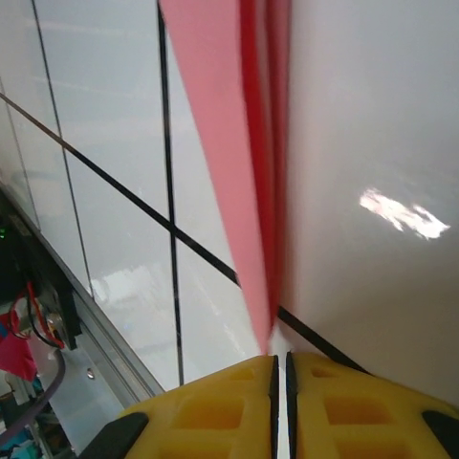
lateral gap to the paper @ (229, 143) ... left by 12 millimetres
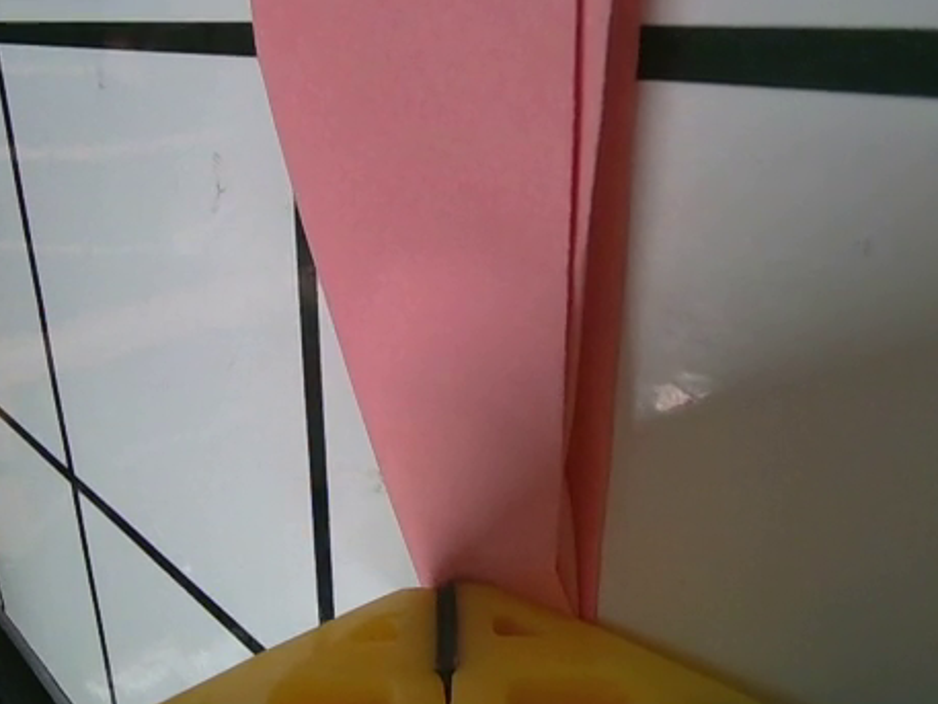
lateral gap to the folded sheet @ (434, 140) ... left by 2 millimetres
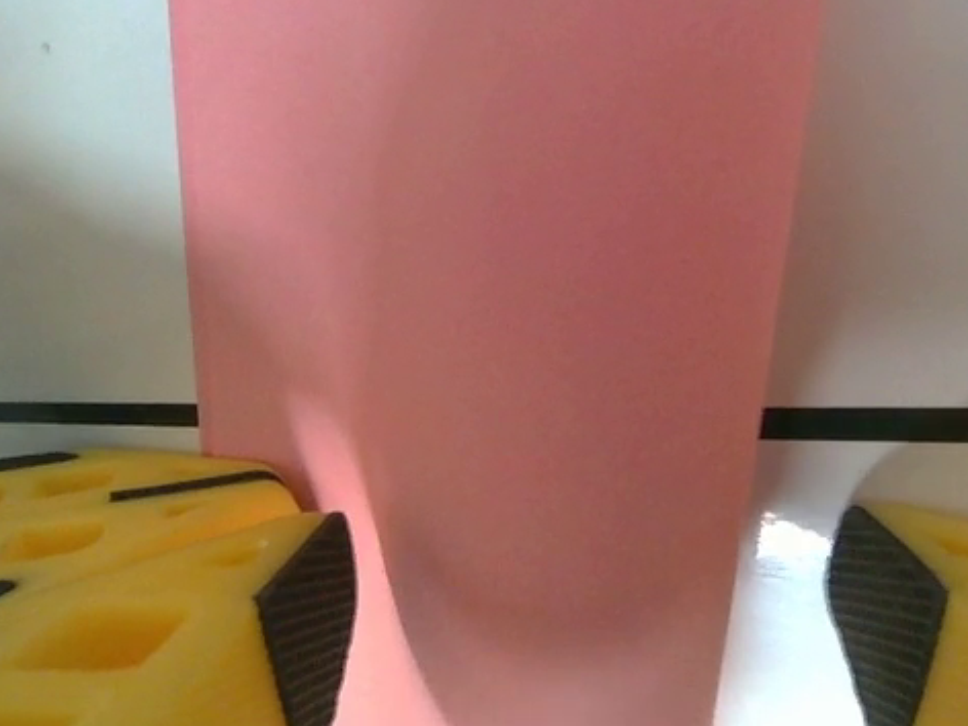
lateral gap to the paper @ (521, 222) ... left by 9 millimetres
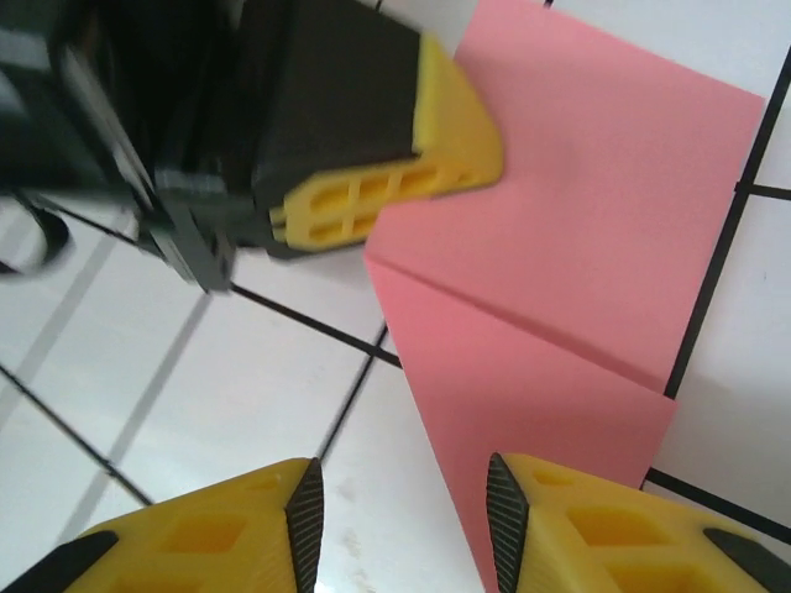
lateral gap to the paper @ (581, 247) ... right by 52 millimetres
